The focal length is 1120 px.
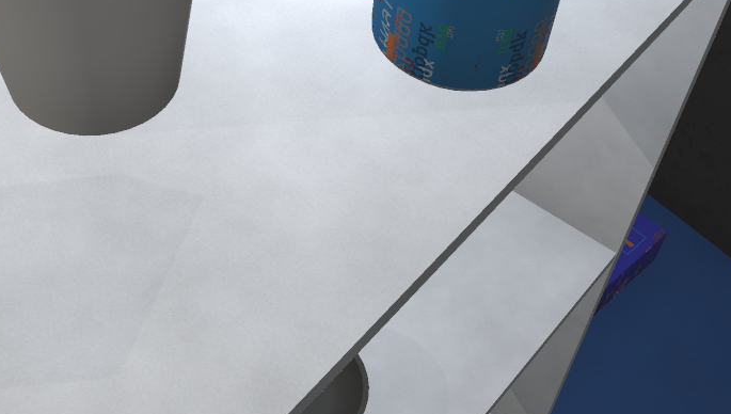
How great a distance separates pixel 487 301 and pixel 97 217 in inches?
12.99

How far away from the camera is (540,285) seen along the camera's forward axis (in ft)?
2.142

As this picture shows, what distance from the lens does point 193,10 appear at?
1.387ft

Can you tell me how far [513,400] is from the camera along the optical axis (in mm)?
837

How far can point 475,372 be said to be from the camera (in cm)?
61.0

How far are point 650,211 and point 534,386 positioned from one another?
28.7 centimetres

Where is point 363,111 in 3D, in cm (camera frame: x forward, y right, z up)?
(39.6, -0.1, 3.4)

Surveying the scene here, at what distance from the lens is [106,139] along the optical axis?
37.7 cm

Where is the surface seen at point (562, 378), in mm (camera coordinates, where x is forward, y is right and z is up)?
(782, 137, -119)

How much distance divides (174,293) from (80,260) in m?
0.032

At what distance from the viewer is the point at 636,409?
0.892m

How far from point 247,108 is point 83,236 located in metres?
0.077

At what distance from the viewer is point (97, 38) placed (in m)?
0.337

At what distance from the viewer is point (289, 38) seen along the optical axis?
1.368 ft

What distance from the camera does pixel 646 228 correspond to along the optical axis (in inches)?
37.88

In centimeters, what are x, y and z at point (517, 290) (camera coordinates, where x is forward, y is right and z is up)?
(64.9, 8.7, -4.8)
